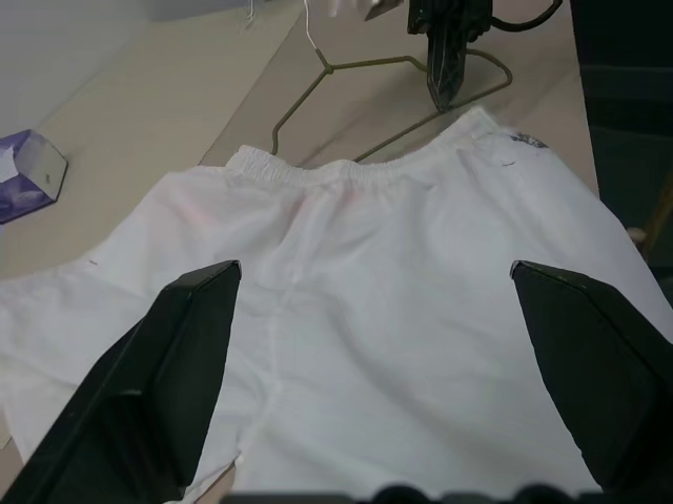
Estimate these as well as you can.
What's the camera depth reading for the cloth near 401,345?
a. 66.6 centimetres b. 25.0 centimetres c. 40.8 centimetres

b. 25.0 centimetres

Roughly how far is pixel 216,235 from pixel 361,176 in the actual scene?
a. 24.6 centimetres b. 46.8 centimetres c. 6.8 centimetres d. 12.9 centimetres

d. 12.9 centimetres

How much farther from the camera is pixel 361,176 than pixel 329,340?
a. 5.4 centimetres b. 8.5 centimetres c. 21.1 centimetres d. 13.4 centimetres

b. 8.5 centimetres

